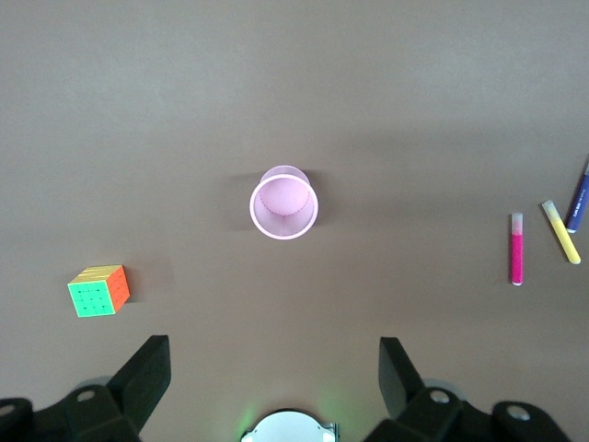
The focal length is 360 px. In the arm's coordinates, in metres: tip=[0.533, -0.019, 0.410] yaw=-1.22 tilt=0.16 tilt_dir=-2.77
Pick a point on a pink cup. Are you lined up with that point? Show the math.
Pink cup: at (282, 203)
Spot straight below the gripper: (289, 201)
Offset right in the picture ≈ -0.010 m
Offset up in the picture ≈ -0.003 m
Picture right, in the arm's axes = (cos(yaw), sin(yaw)) = (cos(-1.22), sin(-1.22)) = (0.344, -0.939)
Picture up, in the arm's axes = (-sin(yaw), cos(yaw)) = (0.939, 0.344)
Move = offset right * picture right + offset up * picture up = -0.010 * (0.344, -0.939) + (-0.003) * (0.939, 0.344) = (-0.006, 0.008) m
Goal = tip + move = (0.533, -0.019) + (-0.006, 0.008) = (0.527, -0.011) m
Distance to move = sqrt((-0.006)^2 + 0.008^2) = 0.010 m
Lined up (within 0.02 m)? 0.010 < 0.02, so yes
